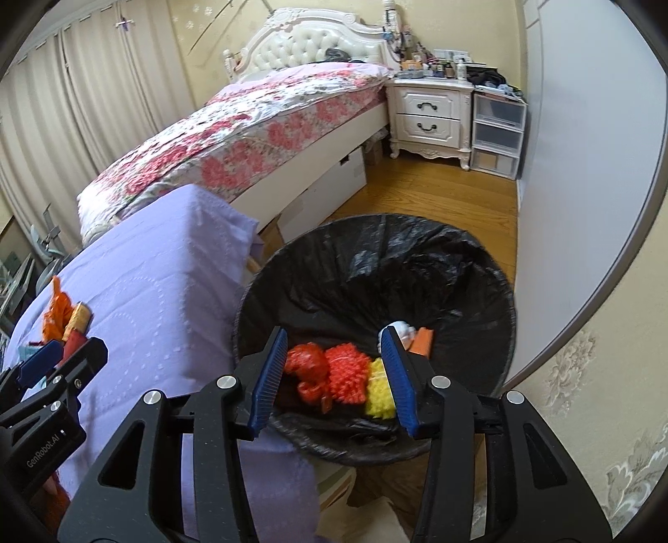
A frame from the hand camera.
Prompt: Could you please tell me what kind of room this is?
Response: A bedroom

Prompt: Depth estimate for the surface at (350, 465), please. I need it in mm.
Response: 139 mm

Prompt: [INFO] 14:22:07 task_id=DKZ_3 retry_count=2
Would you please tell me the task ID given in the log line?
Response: DKZ_3

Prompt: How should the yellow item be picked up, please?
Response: Grip it gently and lift it straight up, without snagging the liner.

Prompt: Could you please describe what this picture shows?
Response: A gripper with black and blue fingers is held over a bin with a black liner containing a few colourful items, in a bedroom with a floral-covered bed and a white nightstand.

